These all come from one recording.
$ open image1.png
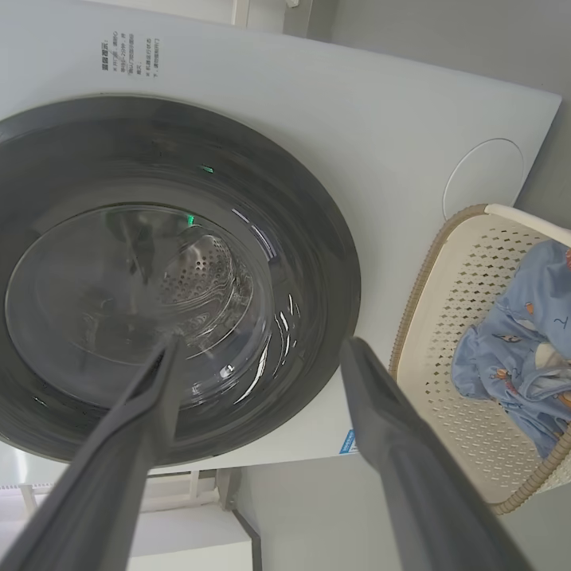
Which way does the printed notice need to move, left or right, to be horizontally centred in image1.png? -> right
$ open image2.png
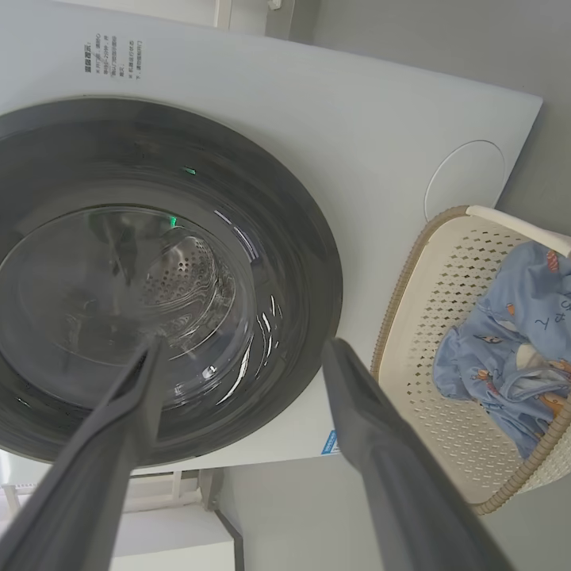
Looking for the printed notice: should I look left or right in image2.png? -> left
